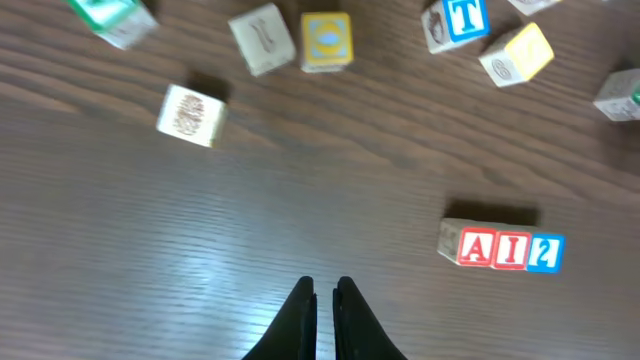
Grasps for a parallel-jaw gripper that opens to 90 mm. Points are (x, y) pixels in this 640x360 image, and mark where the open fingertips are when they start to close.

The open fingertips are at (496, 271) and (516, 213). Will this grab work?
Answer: Yes

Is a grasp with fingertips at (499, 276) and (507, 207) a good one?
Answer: Yes

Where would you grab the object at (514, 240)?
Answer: [[486, 272], [498, 208]]

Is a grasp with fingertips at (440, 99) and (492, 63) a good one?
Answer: No

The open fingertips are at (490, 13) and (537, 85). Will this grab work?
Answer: Yes

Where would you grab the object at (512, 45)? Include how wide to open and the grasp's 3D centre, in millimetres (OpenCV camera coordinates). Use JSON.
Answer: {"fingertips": [[495, 104], [517, 13]], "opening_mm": 71, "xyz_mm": [143, -94, 250]}

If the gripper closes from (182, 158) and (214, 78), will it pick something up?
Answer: Yes

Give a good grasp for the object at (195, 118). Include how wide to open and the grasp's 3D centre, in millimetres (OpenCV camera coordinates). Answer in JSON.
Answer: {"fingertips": [[157, 104], [237, 132]], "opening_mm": 54, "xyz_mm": [-83, -41, 217]}

